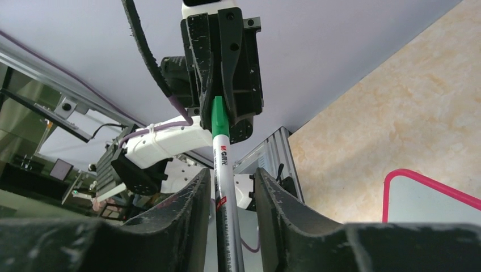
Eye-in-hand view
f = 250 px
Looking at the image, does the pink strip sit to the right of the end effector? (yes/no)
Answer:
Yes.
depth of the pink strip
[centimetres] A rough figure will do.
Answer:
19 cm.
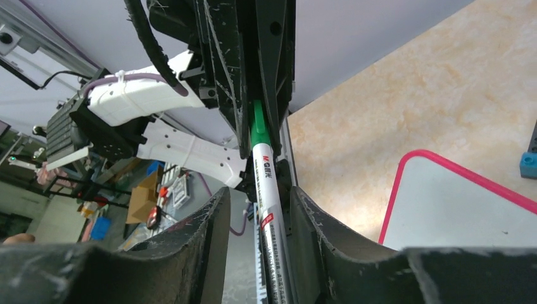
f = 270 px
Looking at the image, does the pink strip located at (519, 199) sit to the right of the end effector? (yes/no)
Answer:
Yes.
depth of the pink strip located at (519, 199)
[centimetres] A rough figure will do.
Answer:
19 cm.
